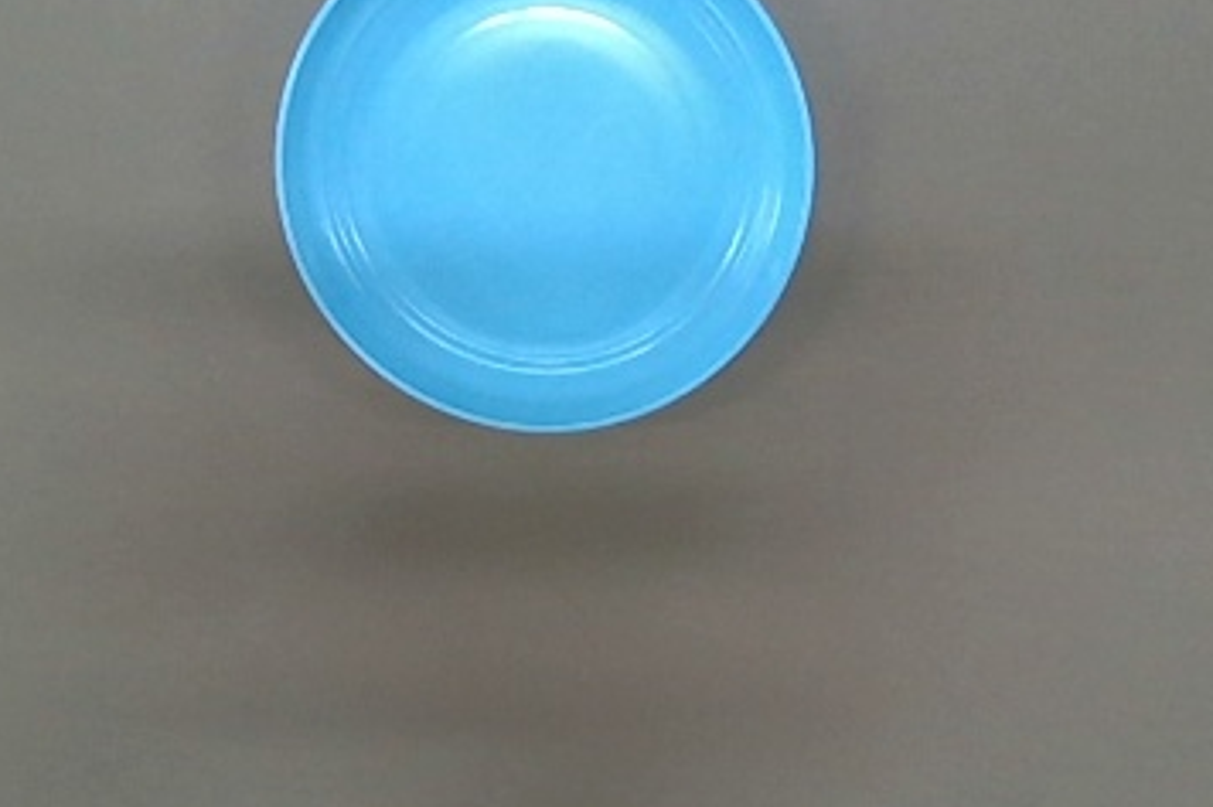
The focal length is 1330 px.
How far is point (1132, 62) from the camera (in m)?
0.50
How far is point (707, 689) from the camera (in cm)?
58.4
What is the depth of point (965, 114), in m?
0.51
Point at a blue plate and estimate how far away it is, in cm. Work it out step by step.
Location: (550, 161)
Endpoints: (277, 163), (812, 163)
Span in the image = 812 - 277 = 535 px
Real span ≈ 19.7 cm
Depth = focal length * real span / span in the image = 1330 * 19.7 / 535 = 49.0 cm
